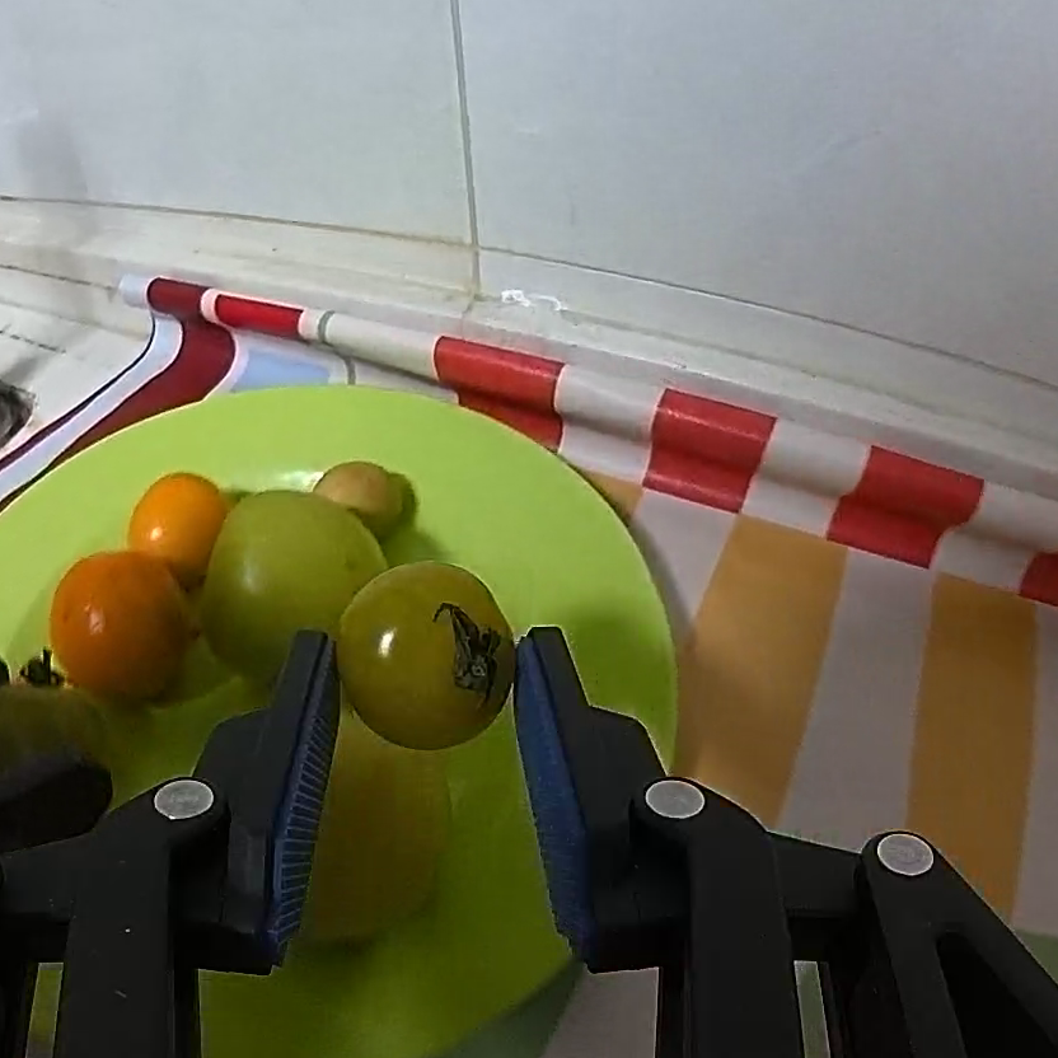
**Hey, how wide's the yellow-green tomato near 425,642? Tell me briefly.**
The true width of the yellow-green tomato near 425,642 is 2.7cm.

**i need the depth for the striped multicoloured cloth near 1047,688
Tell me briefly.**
The striped multicoloured cloth near 1047,688 sits 16.9cm from the camera.

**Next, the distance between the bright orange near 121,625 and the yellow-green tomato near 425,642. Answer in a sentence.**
Between the bright orange near 121,625 and the yellow-green tomato near 425,642, the distance is 10.6cm.

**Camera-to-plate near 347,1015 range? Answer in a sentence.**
The distance between the lens and the plate near 347,1015 is 12.7cm.

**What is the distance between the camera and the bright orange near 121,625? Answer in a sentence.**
In camera coordinates, the bright orange near 121,625 has a depth of 18.4cm.

